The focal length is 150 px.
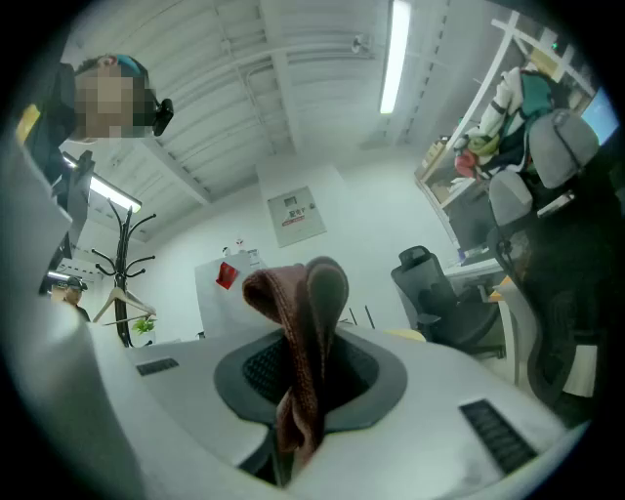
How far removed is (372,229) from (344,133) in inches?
55.35

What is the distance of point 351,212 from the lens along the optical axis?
1.371 meters

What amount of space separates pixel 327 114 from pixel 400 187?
1278 mm

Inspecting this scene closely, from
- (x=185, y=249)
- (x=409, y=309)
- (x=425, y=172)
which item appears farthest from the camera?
(x=185, y=249)

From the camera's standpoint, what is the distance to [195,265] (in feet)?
5.162

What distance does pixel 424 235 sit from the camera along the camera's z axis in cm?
146.9

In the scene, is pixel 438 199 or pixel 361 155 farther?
pixel 361 155

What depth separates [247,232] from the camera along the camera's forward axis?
63.89 inches

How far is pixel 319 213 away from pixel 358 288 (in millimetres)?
770

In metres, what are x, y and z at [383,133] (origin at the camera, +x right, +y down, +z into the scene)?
(1.079, -1.791, 1.846)

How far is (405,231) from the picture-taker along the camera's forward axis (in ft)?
4.905

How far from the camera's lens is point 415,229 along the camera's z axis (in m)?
1.495

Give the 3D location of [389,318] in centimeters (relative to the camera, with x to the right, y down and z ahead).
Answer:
(62.4, 59.4, 108.7)

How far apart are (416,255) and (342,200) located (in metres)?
0.868

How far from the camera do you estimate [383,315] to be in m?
1.098

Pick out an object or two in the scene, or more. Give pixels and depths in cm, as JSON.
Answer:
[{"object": "brown cloth", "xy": [299, 342], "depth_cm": 7.8}]

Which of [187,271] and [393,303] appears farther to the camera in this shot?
[187,271]

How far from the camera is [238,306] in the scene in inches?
34.15
